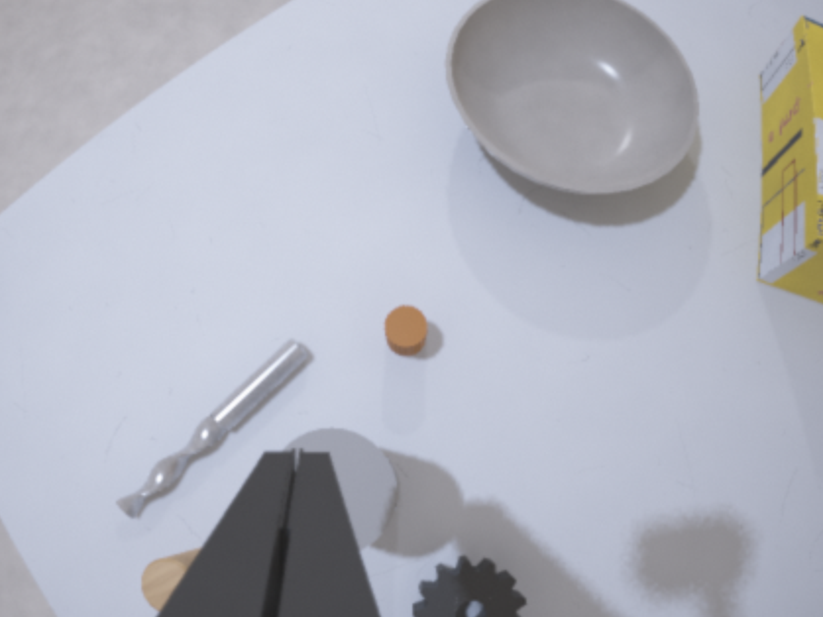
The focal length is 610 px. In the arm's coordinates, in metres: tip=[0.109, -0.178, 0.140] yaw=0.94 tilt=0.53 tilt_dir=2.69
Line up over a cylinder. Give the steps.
Cylinder: pixel (358, 478)
Going straight down, the gripper lands at: (331, 481)
Error right in the image ≈ 0.009 m
Error up in the image ≈ 0.001 m
Image right, in the arm's axes = (cos(yaw), sin(yaw)) = (cos(0.94), sin(0.94)) = (0.590, 0.808)
Image up, in the arm's axes = (-sin(yaw), cos(yaw)) = (-0.808, 0.590)
Move = error right * image right + error up * image up = 0.009 * (0.590, 0.808) + 0.001 * (-0.808, 0.590) = (0.005, 0.008) m
Target = tip + move = (0.109, -0.178) + (0.005, 0.008) = (0.114, -0.170) m
Distance to move = sqrt(0.005^2 + 0.008^2) = 0.009 m
Already lined up (within 0.02 m)? 0.009 < 0.02, so yes
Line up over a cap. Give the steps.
Cap: pixel (405, 331)
Going straight down, the gripper lands at: (331, 481)
Error right in the image ≈ 0.025 m
Error up in the image ≈ 0.064 m
Image right, in the arm's axes = (cos(yaw), sin(yaw)) = (cos(0.94), sin(0.94)) = (0.590, 0.808)
Image up, in the arm's axes = (-sin(yaw), cos(yaw)) = (-0.808, 0.590)
Move = error right * image right + error up * image up = 0.025 * (0.590, 0.808) + 0.064 * (-0.808, 0.590) = (-0.037, 0.058) m
Target = tip + move = (0.109, -0.178) + (-0.037, 0.058) = (0.072, -0.120) m
Distance to move = sqrt((-0.037)^2 + 0.058^2) = 0.069 m
Already lined up (within 0.02 m)? 0.069 >= 0.02, so no
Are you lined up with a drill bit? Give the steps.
Drill bit: pixel (219, 421)
Going straight down, the gripper lands at: (331, 481)
Error right in the image ≈ -0.060 m
Error up in the image ≈ 0.026 m
Image right, in the arm's axes = (cos(yaw), sin(yaw)) = (cos(0.94), sin(0.94)) = (0.590, 0.808)
Image up, in the arm's axes = (-sin(yaw), cos(yaw)) = (-0.808, 0.590)
Move = error right * image right + error up * image up = -0.060 * (0.590, 0.808) + 0.026 * (-0.808, 0.590) = (-0.056, -0.033) m
Target = tip + move = (0.109, -0.178) + (-0.056, -0.033) = (0.053, -0.211) m
Distance to move = sqrt((-0.056)^2 + (-0.033)^2) = 0.065 m
Lined up (within 0.02 m)? 0.065 >= 0.02, so no
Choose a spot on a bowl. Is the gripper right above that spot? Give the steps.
Bowl: pixel (572, 87)
Going straight down, the gripper lands at: (331, 481)
Error right in the image ≈ 0.124 m
Error up in the image ≈ 0.205 m
Image right, in the arm's axes = (cos(yaw), sin(yaw)) = (cos(0.94), sin(0.94)) = (0.590, 0.808)
Image up, in the arm's axes = (-sin(yaw), cos(yaw)) = (-0.808, 0.590)
Move = error right * image right + error up * image up = 0.124 * (0.590, 0.808) + 0.205 * (-0.808, 0.590) = (-0.092, 0.221) m
Target = tip + move = (0.109, -0.178) + (-0.092, 0.221) = (0.017, 0.043) m
Distance to move = sqrt((-0.092)^2 + 0.221^2) = 0.239 m
Lined up (within 0.02 m)? 0.239 >= 0.02, so no
